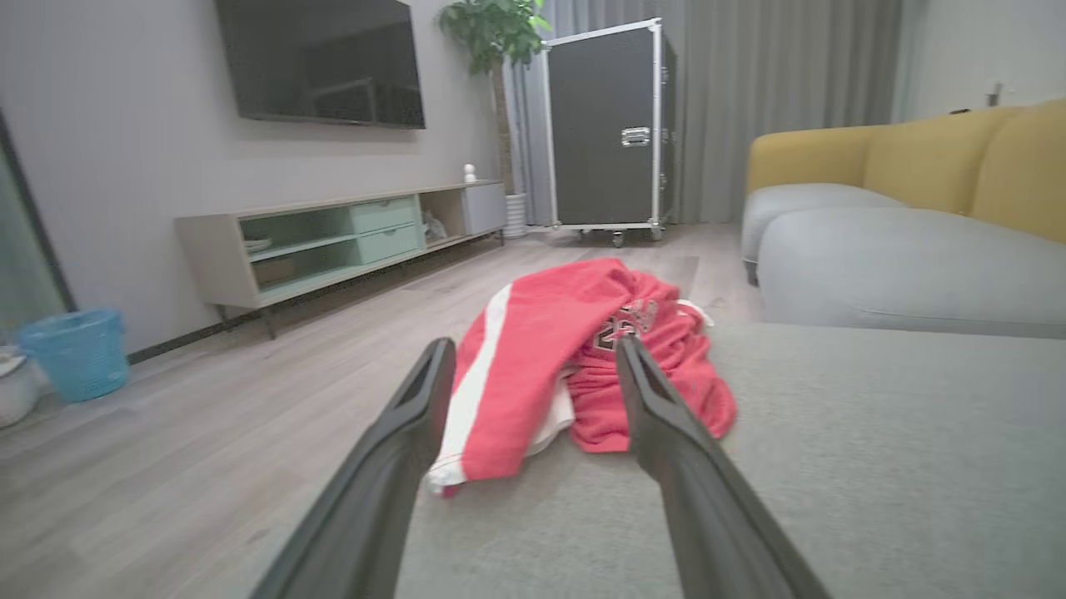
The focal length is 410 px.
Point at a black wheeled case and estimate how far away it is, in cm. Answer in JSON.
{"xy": [608, 132], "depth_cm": 255.1}
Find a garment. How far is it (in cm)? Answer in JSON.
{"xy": [550, 350], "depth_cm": 30.2}
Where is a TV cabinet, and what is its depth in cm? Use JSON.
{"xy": [334, 241], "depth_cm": 188.0}
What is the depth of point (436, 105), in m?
2.878
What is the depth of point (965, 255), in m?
0.688
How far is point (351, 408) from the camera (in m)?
1.121
